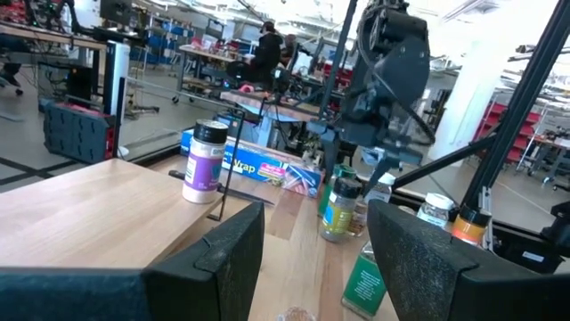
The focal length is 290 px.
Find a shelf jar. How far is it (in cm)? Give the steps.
Pixel: (206, 160)
Endpoints: (188, 158), (221, 164)
Size in pixels = sqrt((221 - 188)^2 + (164 - 158)^2) = 34 px
True size ≈ 4.4 cm
Distance = focal length * true size / size in pixels = 290 * 4.4 / 34 = 37.5 cm
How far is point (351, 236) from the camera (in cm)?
51.8
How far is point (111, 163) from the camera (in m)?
0.45
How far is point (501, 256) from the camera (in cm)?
72.2
